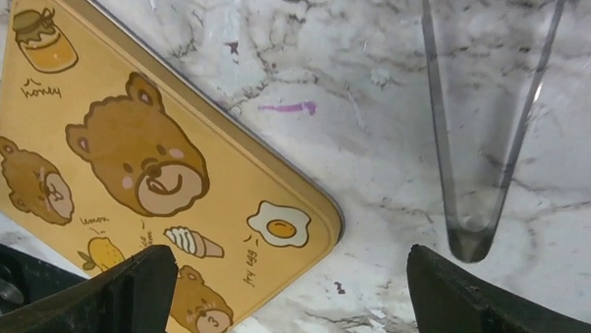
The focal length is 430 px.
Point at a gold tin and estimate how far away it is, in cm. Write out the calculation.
Pixel: (130, 170)
Edge pixels: (2, 69), (275, 294)
Size in pixels = sqrt((275 - 2)^2 + (294 - 69)^2) = 354 px
Physical size ≈ 18.1 cm
Distance from the camera = focal length * physical size / size in pixels = 430 * 18.1 / 354 = 22.0 cm
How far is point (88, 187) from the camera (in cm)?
24.6
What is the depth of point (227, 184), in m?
0.208
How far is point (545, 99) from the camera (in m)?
0.148
